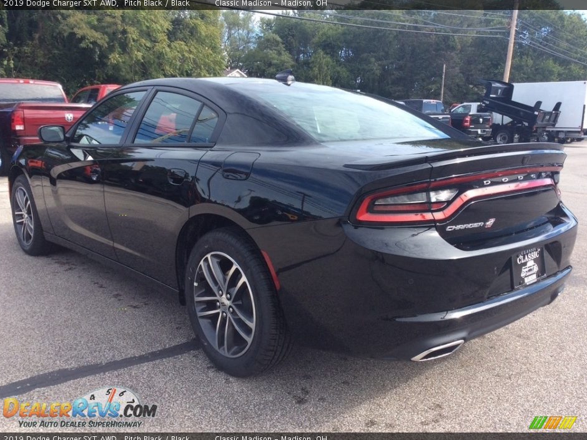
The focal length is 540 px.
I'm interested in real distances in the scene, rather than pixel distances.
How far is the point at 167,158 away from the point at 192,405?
1376 millimetres

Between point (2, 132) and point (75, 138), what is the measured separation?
6217 millimetres

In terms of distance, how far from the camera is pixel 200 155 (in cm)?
293

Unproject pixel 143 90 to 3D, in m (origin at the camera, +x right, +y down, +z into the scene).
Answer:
(-1.02, -0.88, 3.67)

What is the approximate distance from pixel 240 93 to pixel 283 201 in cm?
95

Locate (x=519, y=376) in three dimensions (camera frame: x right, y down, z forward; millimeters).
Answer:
(1199, 827, 2847)

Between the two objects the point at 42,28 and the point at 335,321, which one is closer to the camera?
the point at 335,321

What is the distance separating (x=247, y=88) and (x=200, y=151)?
546 mm

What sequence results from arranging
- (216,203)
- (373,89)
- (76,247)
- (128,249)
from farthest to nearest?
(373,89) → (76,247) → (128,249) → (216,203)

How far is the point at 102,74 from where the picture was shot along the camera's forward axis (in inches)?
924

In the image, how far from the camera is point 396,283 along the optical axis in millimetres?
2194

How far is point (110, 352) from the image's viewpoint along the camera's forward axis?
307 cm

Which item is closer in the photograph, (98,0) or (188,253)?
(188,253)

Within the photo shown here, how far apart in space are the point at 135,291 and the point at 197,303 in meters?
1.26

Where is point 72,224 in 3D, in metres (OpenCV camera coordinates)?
(-1.67, 0.04, 4.07)

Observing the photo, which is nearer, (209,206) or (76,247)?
(209,206)

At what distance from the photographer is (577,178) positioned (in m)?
11.5

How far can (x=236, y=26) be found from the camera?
2891 inches

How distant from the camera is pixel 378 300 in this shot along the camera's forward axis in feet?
7.29

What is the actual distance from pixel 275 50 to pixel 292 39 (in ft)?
14.9

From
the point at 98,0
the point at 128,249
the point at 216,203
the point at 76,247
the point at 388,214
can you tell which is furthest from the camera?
the point at 98,0

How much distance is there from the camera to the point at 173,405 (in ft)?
8.37

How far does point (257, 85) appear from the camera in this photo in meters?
3.40
